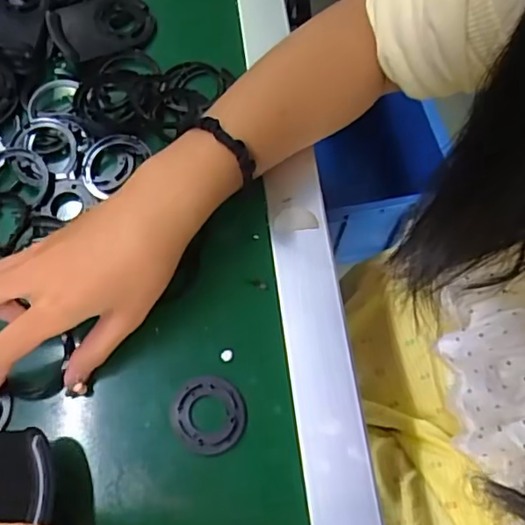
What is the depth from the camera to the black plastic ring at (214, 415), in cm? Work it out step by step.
Edge pixels: (209, 375), (209, 456)
Real size across the view ≈ 4.9 cm
Size in pixels = 456 - 375 = 81 px
Focal length ≈ 570 px
Distance = focal length × real size / size in pixels = 570 × 4.9 / 81 = 34.5 cm
